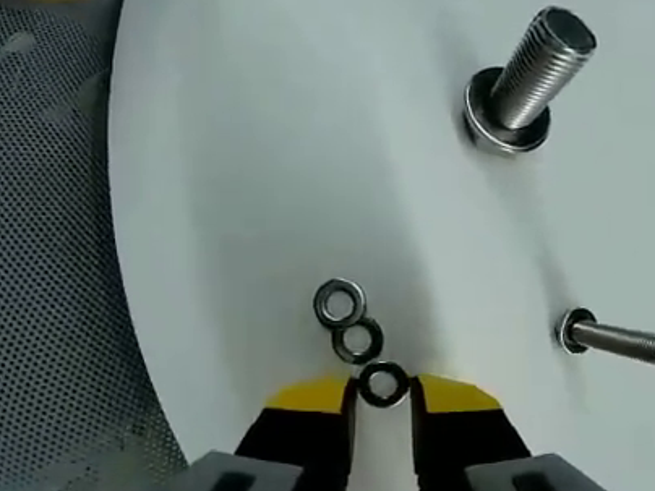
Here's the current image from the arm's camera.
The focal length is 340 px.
Say the depth of the white table near column 250, row 101.
(A) 9.0 centimetres
(B) 14.3 centimetres
B
How much extra distance from the camera does the surface at column 365, row 313 have compared with the thin bolt near column 616, row 341?
(A) 4.8 centimetres
(B) 7.0 centimetres
A
Looking at this photo, what's the depth of the thick threaded stud near column 539, row 73?
(A) 7.6 centimetres
(B) 14.6 centimetres
A
How far is the surface at column 407, row 101 from where the picture was taken?
(A) 26.6 centimetres
(B) 13.2 centimetres
(C) 6.6 centimetres
(D) 53.3 centimetres
B
In the actual world, the thin bolt near column 616, row 341 is how far from the white table near column 250, row 101?
(A) 5.8 centimetres
(B) 8.4 centimetres
(C) 17.4 centimetres
(D) 12.1 centimetres
C
Depth reading at the surface at column 179, row 336?
(A) 26.7 centimetres
(B) 7.1 centimetres
(C) 3.7 centimetres
(D) 13.8 centimetres
D
How far from the camera would you say the surface at column 448, row 2 is?
(A) 13.4 centimetres
(B) 7.2 centimetres
A
